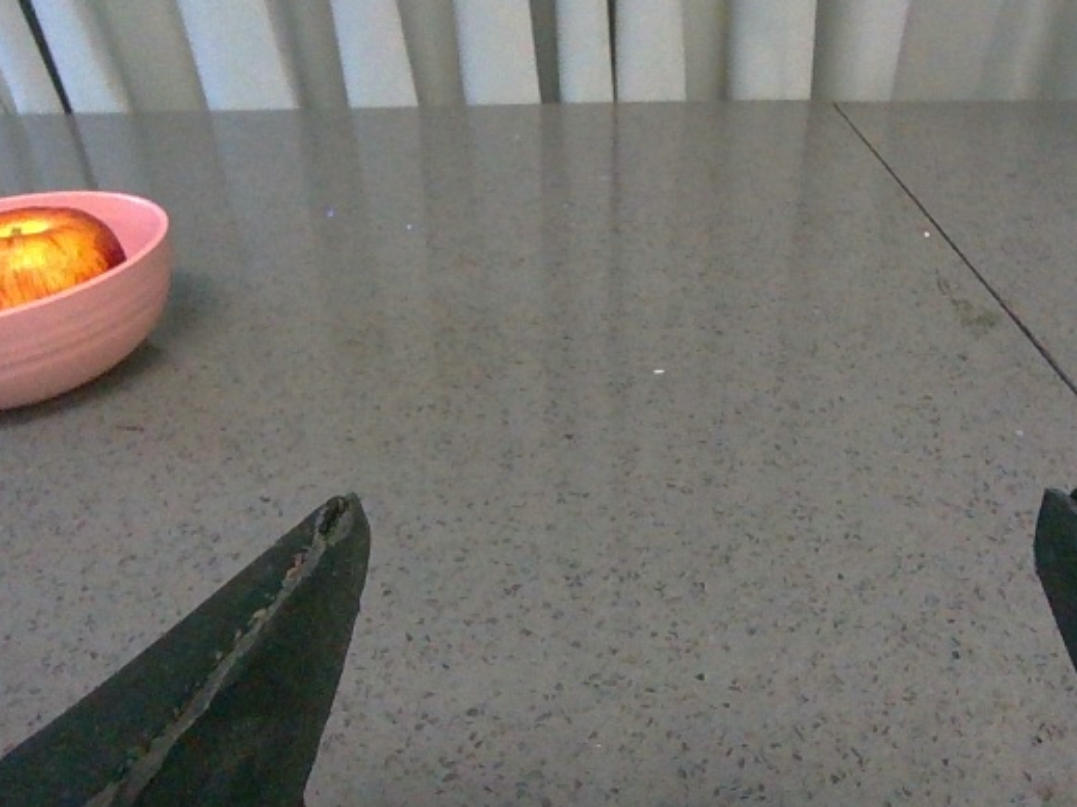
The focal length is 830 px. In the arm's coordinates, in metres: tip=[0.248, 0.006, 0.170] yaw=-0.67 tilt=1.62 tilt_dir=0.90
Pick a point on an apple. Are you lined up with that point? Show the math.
Apple: pixel (15, 254)
Spot straight below the gripper: below the image
Error right in the image ≈ -0.240 m
Error up in the image ≈ 0.212 m
Image right, in the arm's axes = (cos(yaw), sin(yaw)) = (cos(-0.67), sin(-0.67)) = (0.784, -0.621)
Image up, in the arm's axes = (-sin(yaw), cos(yaw)) = (0.621, 0.784)
Move = error right × image right + error up × image up = -0.240 × (0.784, -0.621) + 0.212 × (0.621, 0.784) = (-0.057, 0.315) m
Target = tip + move = (0.248, 0.006) + (-0.057, 0.315) = (0.191, 0.321) m
Length of the move = √((-0.057)² + 0.315²) = 0.320 m
Lined up (within 0.02 m)? 0.320 ≥ 0.02, so no
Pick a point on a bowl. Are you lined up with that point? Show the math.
Bowl: pixel (19, 356)
Spot straight below the gripper: below the image
Error right in the image ≈ -0.219 m
Error up in the image ≈ 0.171 m
Image right, in the arm's axes = (cos(yaw), sin(yaw)) = (cos(-0.67), sin(-0.67)) = (0.784, -0.621)
Image up, in the arm's axes = (-sin(yaw), cos(yaw)) = (0.621, 0.784)
Move = error right × image right + error up × image up = -0.219 × (0.784, -0.621) + 0.171 × (0.621, 0.784) = (-0.066, 0.270) m
Target = tip + move = (0.248, 0.006) + (-0.066, 0.270) = (0.182, 0.276) m
Length of the move = √((-0.066)² + 0.270²) = 0.278 m
Lined up (within 0.02 m)? 0.278 ≥ 0.02, so no
